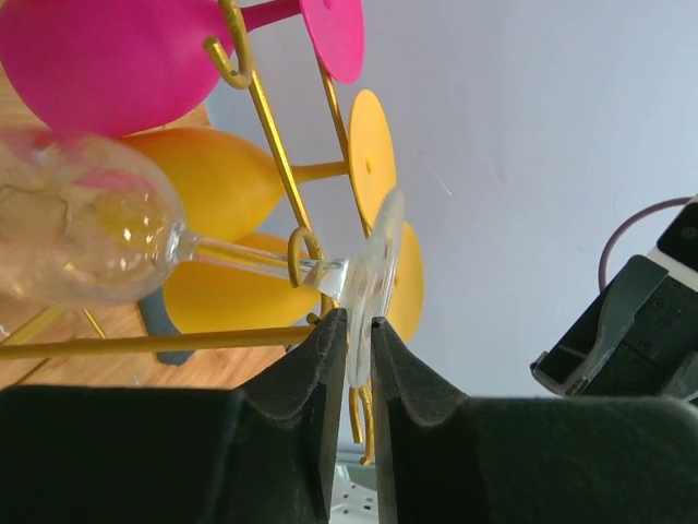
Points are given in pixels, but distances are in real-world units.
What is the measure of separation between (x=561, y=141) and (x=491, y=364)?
38.6 centimetres

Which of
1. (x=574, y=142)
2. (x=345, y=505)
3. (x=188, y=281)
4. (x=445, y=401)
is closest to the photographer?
(x=445, y=401)

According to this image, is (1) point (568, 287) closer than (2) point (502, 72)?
No

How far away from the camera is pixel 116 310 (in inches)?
18.05

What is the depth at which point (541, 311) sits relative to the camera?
0.681 m

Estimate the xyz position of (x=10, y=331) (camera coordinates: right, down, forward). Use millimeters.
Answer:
(-293, 55, 357)

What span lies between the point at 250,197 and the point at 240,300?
2.82 inches

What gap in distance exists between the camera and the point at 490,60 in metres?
0.550

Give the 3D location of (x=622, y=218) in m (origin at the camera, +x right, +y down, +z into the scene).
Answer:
(0.373, -0.066, 0.590)

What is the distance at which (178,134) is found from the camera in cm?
24.2

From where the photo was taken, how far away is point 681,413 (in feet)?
0.113

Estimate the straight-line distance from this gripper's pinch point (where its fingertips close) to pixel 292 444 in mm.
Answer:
101

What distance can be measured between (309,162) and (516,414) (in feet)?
2.194

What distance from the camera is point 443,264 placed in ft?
2.267

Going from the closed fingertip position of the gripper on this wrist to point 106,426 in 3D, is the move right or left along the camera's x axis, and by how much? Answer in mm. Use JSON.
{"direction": "left", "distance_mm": 18}

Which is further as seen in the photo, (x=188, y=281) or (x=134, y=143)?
(x=188, y=281)

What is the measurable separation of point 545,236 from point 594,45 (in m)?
0.253

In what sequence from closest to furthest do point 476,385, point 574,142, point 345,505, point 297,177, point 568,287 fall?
point 297,177 < point 345,505 < point 574,142 < point 568,287 < point 476,385

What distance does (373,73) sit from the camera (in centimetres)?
59.3

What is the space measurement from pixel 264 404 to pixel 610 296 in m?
0.258

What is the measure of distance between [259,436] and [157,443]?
13mm

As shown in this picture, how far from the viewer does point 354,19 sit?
0.684 ft

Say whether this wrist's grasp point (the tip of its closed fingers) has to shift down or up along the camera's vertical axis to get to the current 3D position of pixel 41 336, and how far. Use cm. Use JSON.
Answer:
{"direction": "down", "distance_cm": 4.6}

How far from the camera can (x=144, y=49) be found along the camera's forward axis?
193mm

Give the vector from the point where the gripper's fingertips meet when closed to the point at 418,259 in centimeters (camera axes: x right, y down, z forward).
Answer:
(4.3, -2.3, 13.7)

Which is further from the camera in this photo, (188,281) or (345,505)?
(345,505)

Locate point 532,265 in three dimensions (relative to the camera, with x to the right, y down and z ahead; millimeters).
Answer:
(272, 0, 652)
